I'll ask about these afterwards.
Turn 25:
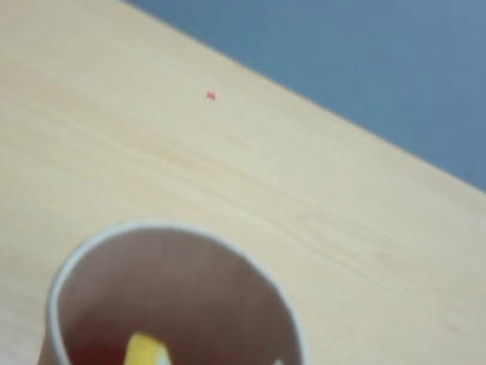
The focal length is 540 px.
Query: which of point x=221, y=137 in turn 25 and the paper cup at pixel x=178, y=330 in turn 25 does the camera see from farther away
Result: Point x=221, y=137 in turn 25
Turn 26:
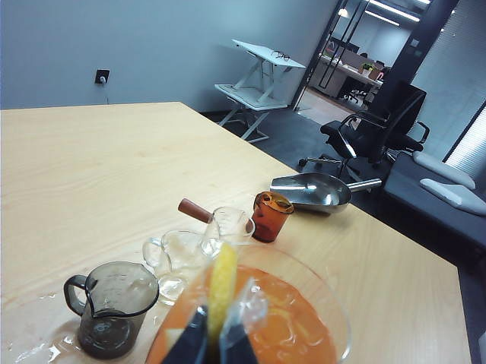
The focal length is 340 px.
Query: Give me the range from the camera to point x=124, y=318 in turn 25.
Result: 183 millimeters
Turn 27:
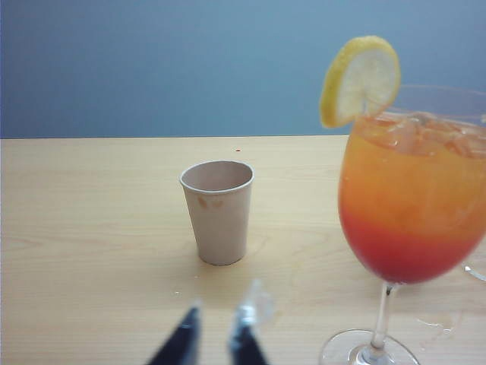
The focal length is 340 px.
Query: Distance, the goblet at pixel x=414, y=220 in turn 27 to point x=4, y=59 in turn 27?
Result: 790 millimeters
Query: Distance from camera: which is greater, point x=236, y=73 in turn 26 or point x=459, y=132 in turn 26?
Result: Point x=459, y=132 in turn 26
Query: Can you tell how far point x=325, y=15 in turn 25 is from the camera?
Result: 489 millimeters
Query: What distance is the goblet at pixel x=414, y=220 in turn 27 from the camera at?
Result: 156 millimeters
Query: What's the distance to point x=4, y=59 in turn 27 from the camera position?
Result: 665 millimeters
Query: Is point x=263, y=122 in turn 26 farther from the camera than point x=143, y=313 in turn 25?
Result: Yes
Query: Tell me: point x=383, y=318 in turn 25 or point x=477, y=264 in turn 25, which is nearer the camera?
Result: Point x=383, y=318 in turn 25
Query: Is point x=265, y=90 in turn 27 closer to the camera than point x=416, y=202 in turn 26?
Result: Yes
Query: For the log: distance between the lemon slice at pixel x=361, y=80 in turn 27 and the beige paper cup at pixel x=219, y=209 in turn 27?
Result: 191 millimeters
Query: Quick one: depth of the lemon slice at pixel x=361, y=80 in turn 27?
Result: 169 millimeters
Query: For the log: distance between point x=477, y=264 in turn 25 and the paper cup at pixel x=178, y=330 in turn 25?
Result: 349 millimeters
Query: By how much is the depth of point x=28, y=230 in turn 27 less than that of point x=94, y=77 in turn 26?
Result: 1620 millimeters
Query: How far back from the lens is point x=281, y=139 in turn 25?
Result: 454 millimeters
